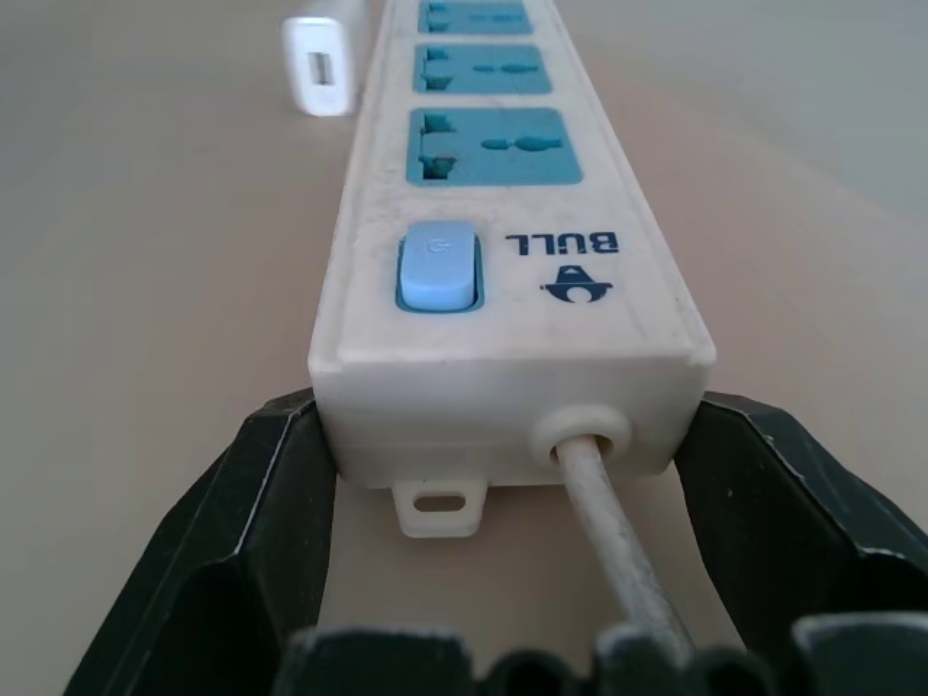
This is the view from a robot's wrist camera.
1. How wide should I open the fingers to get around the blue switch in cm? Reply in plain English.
It measures about 1.1 centimetres.
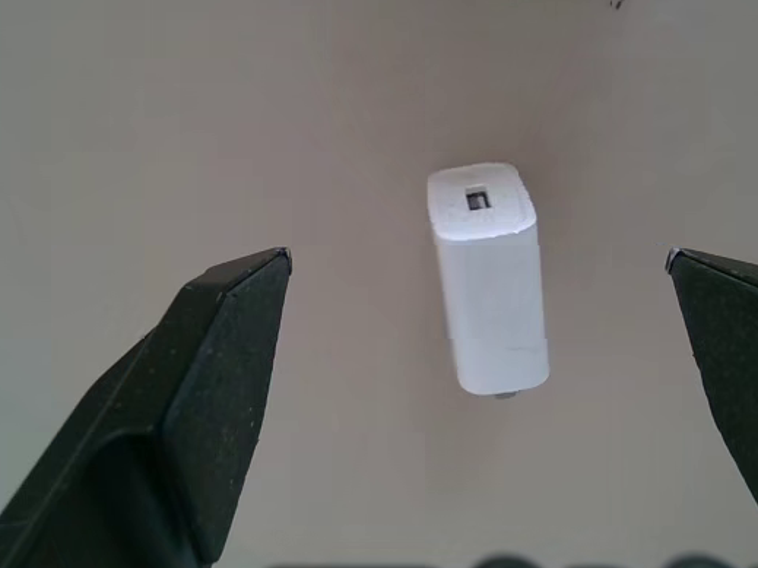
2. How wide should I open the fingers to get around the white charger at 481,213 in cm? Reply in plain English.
It measures about 2.2 centimetres.
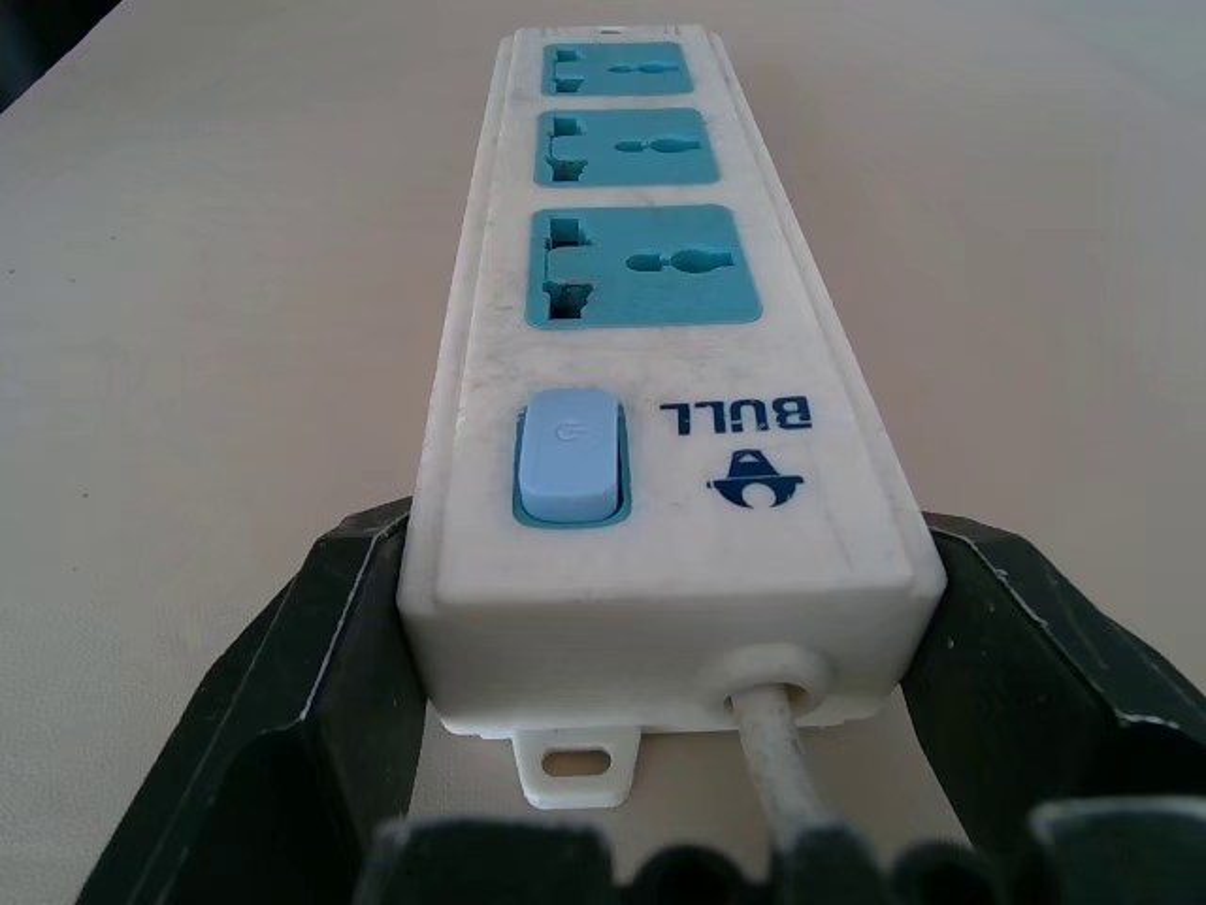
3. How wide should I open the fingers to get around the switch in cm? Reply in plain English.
It measures about 1.1 centimetres.
